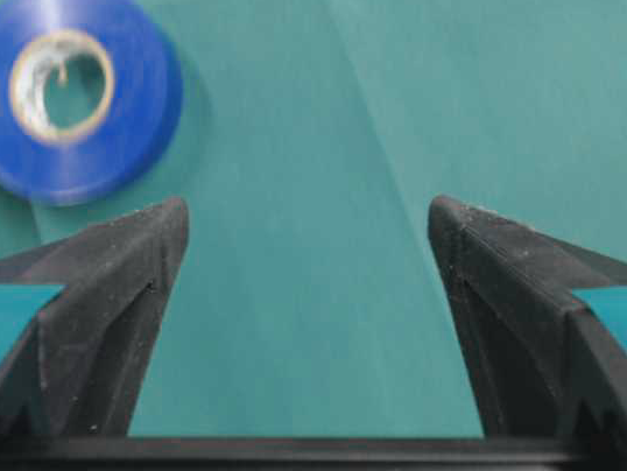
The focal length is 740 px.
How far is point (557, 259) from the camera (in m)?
0.116
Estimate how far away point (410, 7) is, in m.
0.257
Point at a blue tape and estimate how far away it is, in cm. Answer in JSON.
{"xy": [78, 170], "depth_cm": 24.9}
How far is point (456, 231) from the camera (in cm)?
14.1
